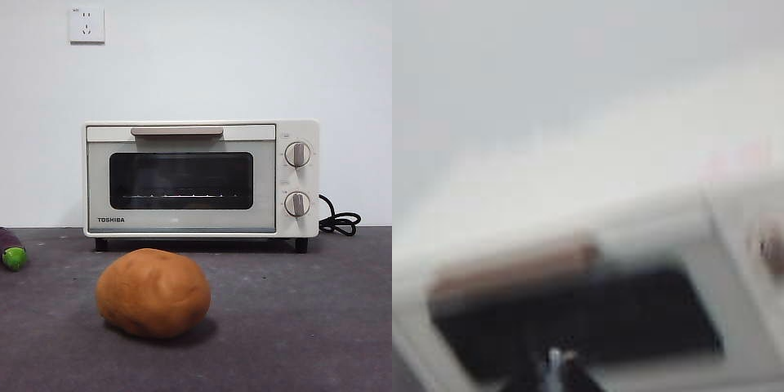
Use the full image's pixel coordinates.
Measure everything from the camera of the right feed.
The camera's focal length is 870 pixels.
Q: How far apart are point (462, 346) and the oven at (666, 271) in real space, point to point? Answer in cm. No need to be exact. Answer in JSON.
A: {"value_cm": 20}
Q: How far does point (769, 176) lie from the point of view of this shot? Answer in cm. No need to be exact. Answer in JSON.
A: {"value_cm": 51}
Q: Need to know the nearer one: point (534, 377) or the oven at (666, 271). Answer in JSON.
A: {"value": "point (534, 377)"}
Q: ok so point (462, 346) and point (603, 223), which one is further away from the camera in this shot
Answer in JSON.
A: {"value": "point (462, 346)"}
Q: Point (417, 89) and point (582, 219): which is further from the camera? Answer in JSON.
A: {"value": "point (417, 89)"}
